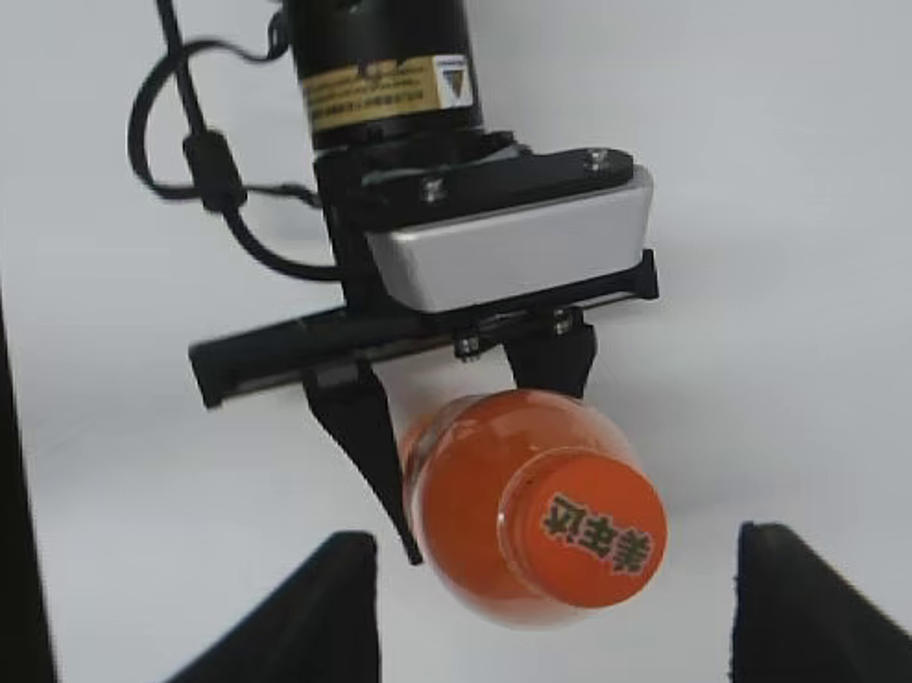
distance from fingertips to the cap @ (586,523)? Answer in cm. Round it.
around 5 centimetres
